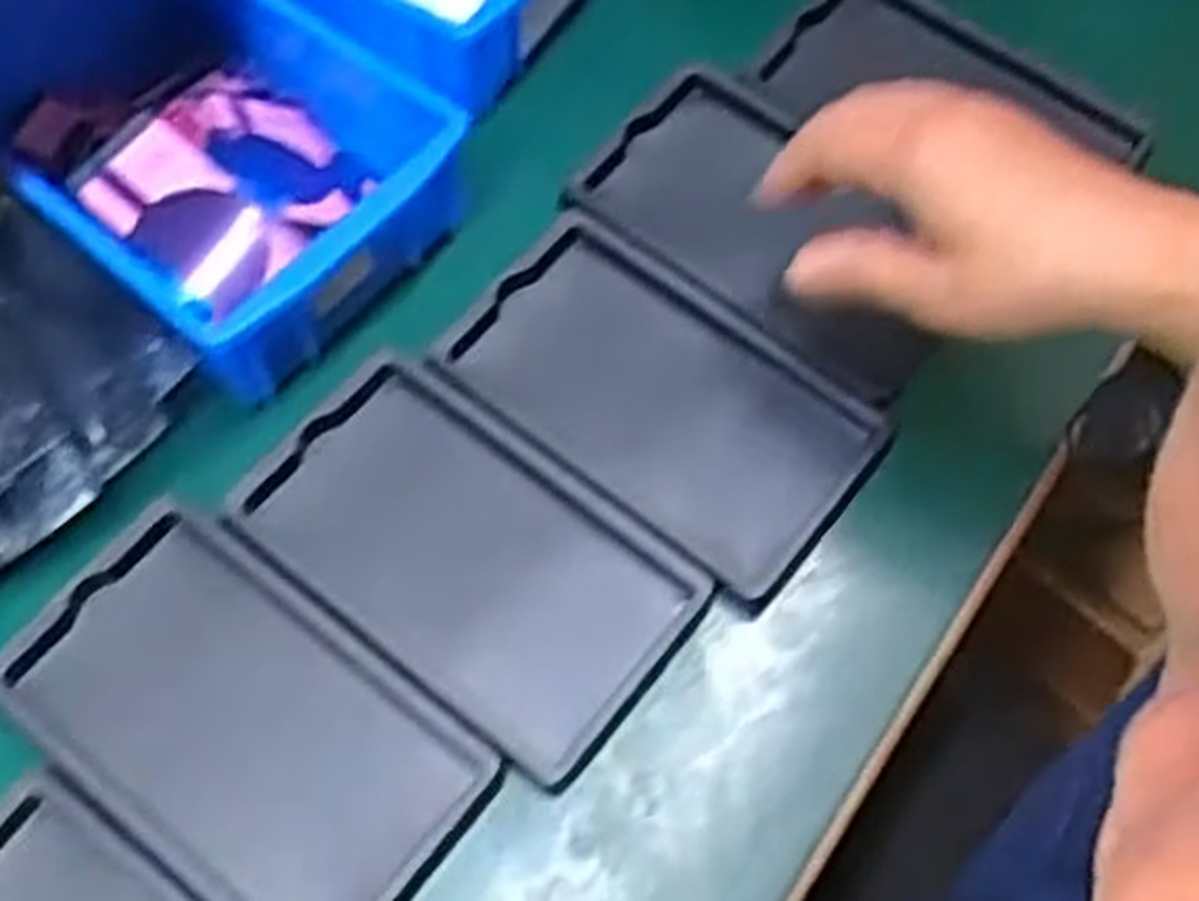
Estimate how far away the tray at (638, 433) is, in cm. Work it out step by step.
Edge pixels: (503, 276), (829, 526)
Real size ≈ 15.9 cm
Size in pixels = √((829 - 503)² + (526 - 276)²) = 411 px
Focal length ≈ 1490 px
Distance from the camera = focal length × real size / size in pixels = 1490 × 15.9 / 411 = 57.6 cm
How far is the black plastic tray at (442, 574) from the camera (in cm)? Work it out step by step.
Edge pixels: (311, 419), (636, 692)
Real size ≈ 15.5 cm
Size in pixels = √((636 - 311)² + (692 - 419)²) = 424 px
Distance from the camera = focal length × real size / size in pixels = 1490 × 15.5 / 424 = 54.5 cm
